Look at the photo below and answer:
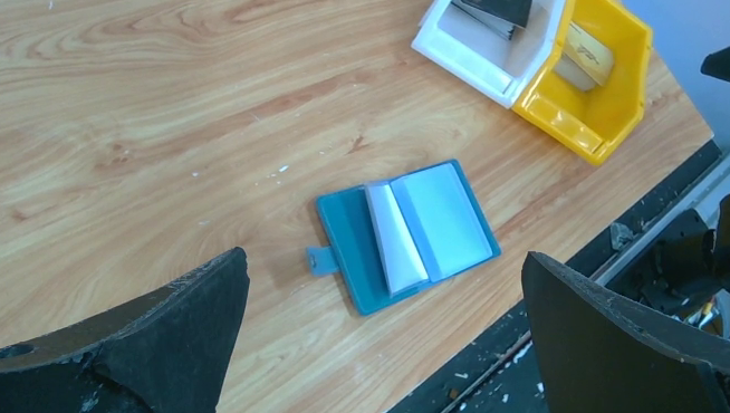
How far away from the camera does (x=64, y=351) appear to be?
0.247 ft

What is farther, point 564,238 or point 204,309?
point 564,238

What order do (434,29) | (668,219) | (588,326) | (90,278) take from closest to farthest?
(588,326), (90,278), (434,29), (668,219)

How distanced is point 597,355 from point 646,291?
47.6 cm

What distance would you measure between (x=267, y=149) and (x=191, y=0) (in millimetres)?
153

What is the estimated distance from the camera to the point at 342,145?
1.436ft

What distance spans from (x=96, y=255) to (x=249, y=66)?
0.200m

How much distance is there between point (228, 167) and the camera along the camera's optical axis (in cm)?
39.5

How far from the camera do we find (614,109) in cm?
51.8

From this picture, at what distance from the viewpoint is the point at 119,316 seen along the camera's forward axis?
9.4 centimetres

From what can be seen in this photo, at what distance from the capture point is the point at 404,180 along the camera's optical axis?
43.1cm

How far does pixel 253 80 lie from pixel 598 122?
0.376m

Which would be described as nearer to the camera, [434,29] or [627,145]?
[434,29]

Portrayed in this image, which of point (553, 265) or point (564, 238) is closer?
point (553, 265)

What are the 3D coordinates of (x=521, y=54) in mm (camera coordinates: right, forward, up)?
(169, 508, 164)

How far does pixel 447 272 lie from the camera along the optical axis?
1.371 ft

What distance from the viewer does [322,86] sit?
0.451 m

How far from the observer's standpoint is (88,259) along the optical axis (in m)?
0.339

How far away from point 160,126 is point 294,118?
10.9 cm

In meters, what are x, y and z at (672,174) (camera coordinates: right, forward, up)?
(0.404, 0.609, 0.042)

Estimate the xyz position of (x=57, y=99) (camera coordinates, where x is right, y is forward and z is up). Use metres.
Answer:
(-0.228, 0.367, 0.079)

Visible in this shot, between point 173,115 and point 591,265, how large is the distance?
1.444 feet

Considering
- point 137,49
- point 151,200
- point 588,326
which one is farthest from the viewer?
point 137,49
